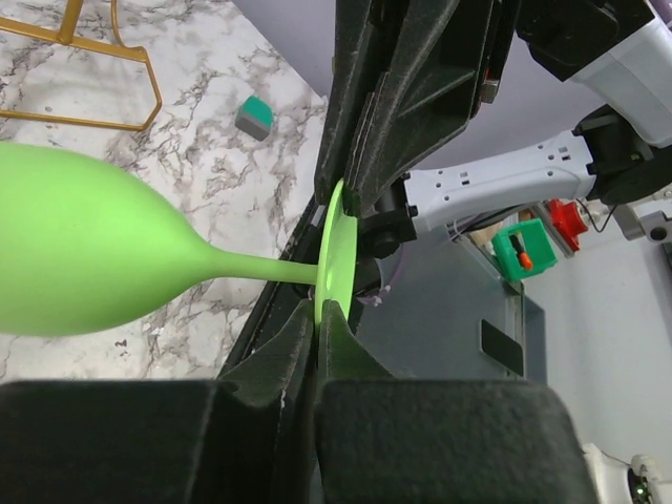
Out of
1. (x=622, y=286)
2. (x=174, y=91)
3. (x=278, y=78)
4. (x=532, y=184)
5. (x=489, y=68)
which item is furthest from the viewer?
(x=622, y=286)

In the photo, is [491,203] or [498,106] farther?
[498,106]

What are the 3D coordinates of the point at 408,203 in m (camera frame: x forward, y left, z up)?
(0.465, -0.078, 0.061)

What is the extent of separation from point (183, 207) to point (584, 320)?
8.653ft

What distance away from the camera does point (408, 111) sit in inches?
5.76

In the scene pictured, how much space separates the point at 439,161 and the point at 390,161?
66.8 cm

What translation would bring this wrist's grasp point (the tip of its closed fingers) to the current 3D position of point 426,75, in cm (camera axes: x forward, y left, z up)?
(0.5, -4.0, 8.7)

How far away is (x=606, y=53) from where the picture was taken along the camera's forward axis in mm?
266

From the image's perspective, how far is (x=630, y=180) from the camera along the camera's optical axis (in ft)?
1.32

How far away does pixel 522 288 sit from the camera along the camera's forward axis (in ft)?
3.33

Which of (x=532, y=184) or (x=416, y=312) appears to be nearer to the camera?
(x=532, y=184)

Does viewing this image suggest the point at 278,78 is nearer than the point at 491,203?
No

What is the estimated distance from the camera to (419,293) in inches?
27.47

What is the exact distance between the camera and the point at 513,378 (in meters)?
0.81

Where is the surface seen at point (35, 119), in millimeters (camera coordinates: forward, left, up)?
(372, 278, 126)

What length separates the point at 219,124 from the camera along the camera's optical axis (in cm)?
52.6

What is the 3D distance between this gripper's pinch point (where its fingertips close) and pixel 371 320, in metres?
0.45

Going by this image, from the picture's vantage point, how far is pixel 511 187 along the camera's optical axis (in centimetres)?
43.8

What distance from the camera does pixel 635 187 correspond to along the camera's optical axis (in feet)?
1.35

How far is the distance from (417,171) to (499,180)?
0.294 ft

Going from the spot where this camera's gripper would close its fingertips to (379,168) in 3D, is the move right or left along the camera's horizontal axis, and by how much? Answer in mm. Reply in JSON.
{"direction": "right", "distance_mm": 21}

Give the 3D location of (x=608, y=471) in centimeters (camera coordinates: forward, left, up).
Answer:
(81.7, -54.0, -43.1)

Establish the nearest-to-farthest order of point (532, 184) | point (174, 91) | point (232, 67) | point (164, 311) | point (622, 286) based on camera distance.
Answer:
point (164, 311) → point (532, 184) → point (174, 91) → point (232, 67) → point (622, 286)

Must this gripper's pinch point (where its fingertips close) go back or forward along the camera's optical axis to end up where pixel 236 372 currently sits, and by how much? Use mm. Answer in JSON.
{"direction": "back", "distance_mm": 65}

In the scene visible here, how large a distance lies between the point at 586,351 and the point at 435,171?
7.761 feet

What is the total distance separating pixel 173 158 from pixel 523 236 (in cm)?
84.8

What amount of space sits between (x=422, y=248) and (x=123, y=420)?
0.74 meters
